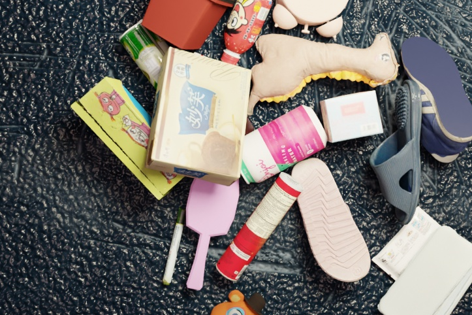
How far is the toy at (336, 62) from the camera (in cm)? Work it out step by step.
Edges: (252, 76), (391, 44)
Real span ≈ 25.7 cm
Apparent span = √((391 − 252)² + (76 − 44)²) = 143 px
Focal length ≈ 600 px
Distance from the camera = focal length × real span / apparent span = 600 × 25.7 / 143 = 107.8 cm
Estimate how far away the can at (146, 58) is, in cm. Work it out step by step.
Edges: (120, 36), (156, 86)
Real span ≈ 11.1 cm
Apparent span = √((156 − 120)² + (86 − 36)²) = 62 px
Distance from the camera = focal length × real span / apparent span = 600 × 11.1 / 62 = 107.4 cm
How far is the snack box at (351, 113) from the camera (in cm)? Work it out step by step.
Edges: (323, 122), (380, 112)
Real span ≈ 10.5 cm
Apparent span = √((380 − 323)² + (122 − 112)²) = 58 px
Distance from the camera = focal length × real span / apparent span = 600 × 10.5 / 58 = 108.6 cm
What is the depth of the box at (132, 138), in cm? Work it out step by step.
Edges: (90, 89), (178, 182)
Real span ≈ 22.7 cm
Apparent span = √((178 − 90)² + (182 − 89)²) = 128 px
Distance from the camera = focal length × real span / apparent span = 600 × 22.7 / 128 = 106.4 cm
